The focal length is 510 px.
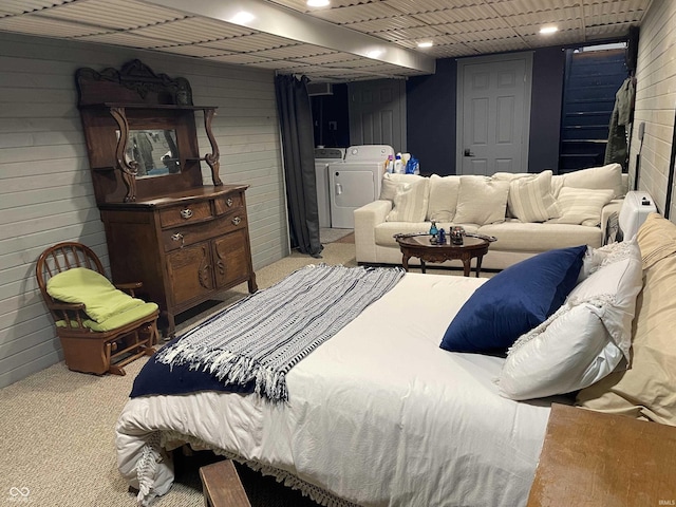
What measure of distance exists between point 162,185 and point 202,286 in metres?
0.89

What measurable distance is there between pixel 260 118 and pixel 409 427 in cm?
421

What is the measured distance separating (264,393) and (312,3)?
2637 millimetres

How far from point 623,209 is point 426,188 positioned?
2.11m

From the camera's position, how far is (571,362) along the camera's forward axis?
1.35 meters

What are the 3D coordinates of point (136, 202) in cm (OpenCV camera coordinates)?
(-133, -34, 335)

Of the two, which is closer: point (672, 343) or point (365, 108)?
point (672, 343)

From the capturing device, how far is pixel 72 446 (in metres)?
2.36

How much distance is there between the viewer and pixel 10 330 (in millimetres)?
3006

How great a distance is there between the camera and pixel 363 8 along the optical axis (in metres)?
3.51

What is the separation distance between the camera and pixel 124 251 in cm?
347

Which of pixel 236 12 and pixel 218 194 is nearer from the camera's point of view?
pixel 236 12

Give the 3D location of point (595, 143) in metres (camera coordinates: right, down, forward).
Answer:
(3.32, -1.43, 6.52)

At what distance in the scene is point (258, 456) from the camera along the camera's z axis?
1.72 m

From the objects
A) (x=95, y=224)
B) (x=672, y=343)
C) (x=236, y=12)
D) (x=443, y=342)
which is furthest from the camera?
(x=95, y=224)

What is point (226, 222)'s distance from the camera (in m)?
3.94

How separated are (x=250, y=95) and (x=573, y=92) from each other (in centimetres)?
451

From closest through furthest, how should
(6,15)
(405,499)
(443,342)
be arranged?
(405,499) < (443,342) < (6,15)

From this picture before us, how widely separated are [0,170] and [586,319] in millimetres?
3116

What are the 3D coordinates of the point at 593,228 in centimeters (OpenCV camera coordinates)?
(214, -21, 423)

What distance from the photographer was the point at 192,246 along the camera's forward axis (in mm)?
3590

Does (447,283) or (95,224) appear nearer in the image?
(447,283)

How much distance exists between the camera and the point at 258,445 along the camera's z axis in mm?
1722
